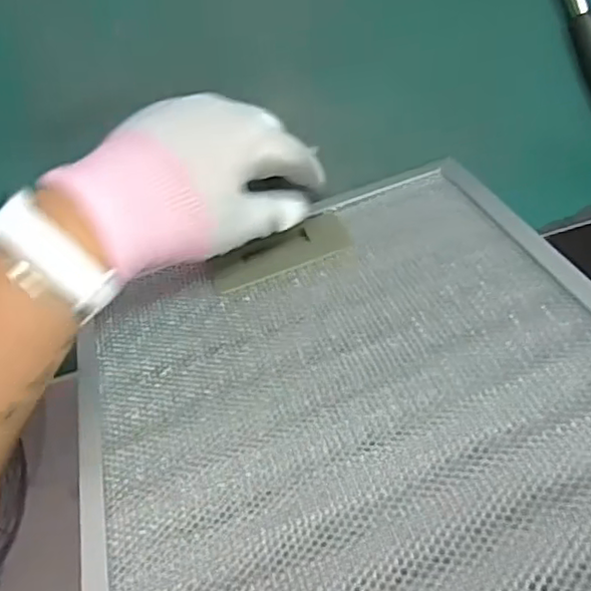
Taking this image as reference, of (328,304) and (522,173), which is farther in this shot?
(522,173)

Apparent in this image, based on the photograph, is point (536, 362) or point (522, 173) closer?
point (536, 362)

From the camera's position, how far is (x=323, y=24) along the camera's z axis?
0.454m

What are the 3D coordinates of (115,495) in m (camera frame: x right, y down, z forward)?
(-0.081, 0.091, 0.287)

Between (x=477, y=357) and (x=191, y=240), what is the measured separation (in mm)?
151

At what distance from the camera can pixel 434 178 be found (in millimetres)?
421

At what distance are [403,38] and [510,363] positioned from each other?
0.862ft

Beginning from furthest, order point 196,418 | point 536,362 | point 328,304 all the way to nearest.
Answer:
1. point 328,304
2. point 196,418
3. point 536,362

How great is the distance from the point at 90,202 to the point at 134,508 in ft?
0.462

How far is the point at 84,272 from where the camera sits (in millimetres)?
296

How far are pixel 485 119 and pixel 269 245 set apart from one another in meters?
0.181

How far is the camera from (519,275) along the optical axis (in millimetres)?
331

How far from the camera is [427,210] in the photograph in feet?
1.300

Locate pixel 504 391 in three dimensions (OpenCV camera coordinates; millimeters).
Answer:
(89, 42, 278)

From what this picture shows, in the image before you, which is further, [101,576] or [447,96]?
[447,96]

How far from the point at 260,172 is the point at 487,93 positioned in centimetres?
20.5

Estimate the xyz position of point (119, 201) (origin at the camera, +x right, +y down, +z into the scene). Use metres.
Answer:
(-0.083, -0.044, 0.309)

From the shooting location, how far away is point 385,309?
0.339 metres

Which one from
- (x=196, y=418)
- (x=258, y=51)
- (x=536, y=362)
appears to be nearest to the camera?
(x=536, y=362)

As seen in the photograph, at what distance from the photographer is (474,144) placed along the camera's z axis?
46.5 cm

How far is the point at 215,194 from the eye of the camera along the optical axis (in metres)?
0.330

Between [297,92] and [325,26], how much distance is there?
0.047m

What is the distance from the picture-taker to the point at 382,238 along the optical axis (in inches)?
15.12
